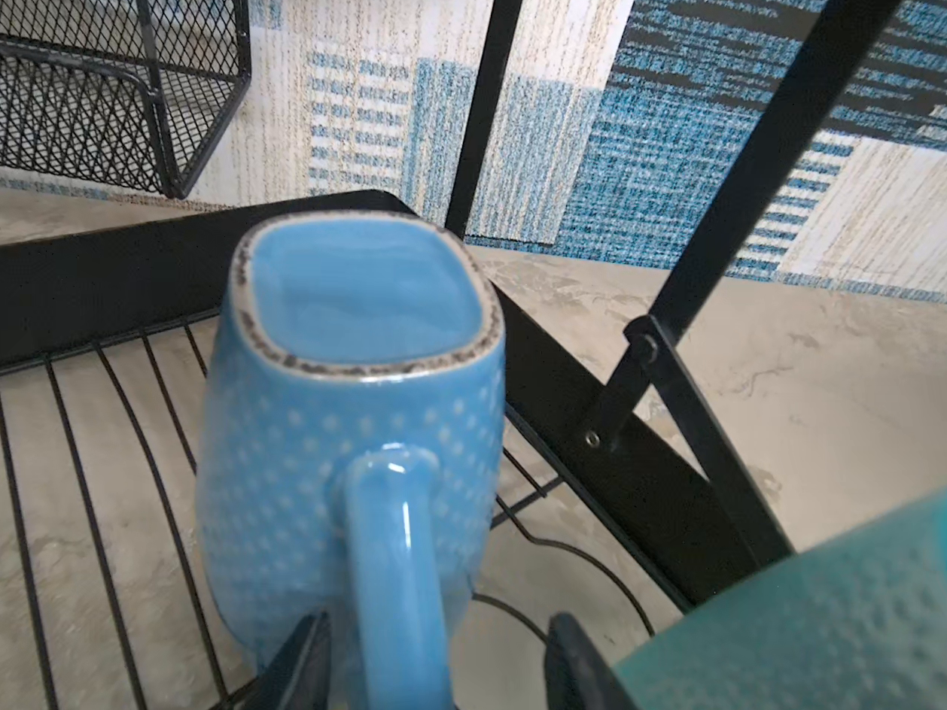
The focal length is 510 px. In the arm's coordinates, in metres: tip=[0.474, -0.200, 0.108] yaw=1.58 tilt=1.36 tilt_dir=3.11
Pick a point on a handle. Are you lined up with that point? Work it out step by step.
Handle: pixel (402, 708)
Spot straight below the gripper: (442, 644)
Error right in the image ≈ -0.008 m
Error up in the image ≈ -0.012 m
Image right, in the arm's axes = (cos(yaw), sin(yaw)) = (cos(1.58), sin(1.58)) = (-0.009, 1.000)
Image up, in the arm's axes = (-sin(yaw), cos(yaw)) = (-1.000, -0.009)
Move = error right × image right + error up × image up = -0.008 × (-0.009, 1.000) + (-0.012) × (-1.000, -0.009) = (0.012, -0.008) m
Target = tip + move = (0.474, -0.200) + (0.012, -0.008) = (0.486, -0.208) m
Length of the move = √(0.012² + (-0.008)²) = 0.014 m
Lined up (within 0.02 m)? 0.014 < 0.02, so yes
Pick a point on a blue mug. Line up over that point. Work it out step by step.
Blue mug: pixel (357, 370)
Spot straight below the gripper: (442, 644)
Error right in the image ≈ -0.023 m
Error up in the image ≈ 0.019 m
Image right, in the arm's axes = (cos(yaw), sin(yaw)) = (cos(1.58), sin(1.58)) = (-0.009, 1.000)
Image up, in the arm's axes = (-sin(yaw), cos(yaw)) = (-1.000, -0.009)
Move = error right × image right + error up × image up = -0.023 × (-0.009, 1.000) + 0.019 × (-1.000, -0.009) = (-0.019, -0.023) m
Target = tip + move = (0.474, -0.200) + (-0.019, -0.023) = (0.455, -0.223) m
Length of the move = √((-0.019)² + (-0.023)²) = 0.030 m
Lined up already (within 0.02 m)? 0.030 ≥ 0.02, so no
